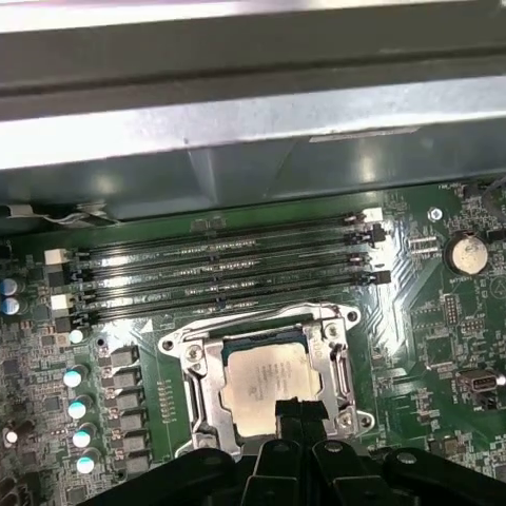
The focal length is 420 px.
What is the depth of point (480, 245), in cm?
22.1
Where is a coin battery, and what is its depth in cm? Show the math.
Pixel: (465, 254)
Opposite edges: (449, 240), (484, 269)
Size in the image = sqrt((484 - 449)**2 + (269 - 240)**2) = 45 px
Actual size ~ 2.4 cm
Depth = focal length * actual size / size in the image = 420 * 2.4 / 45 = 22.4 cm
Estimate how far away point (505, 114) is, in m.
0.07
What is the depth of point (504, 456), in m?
0.23
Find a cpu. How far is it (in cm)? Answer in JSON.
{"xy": [266, 383], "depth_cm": 20.6}
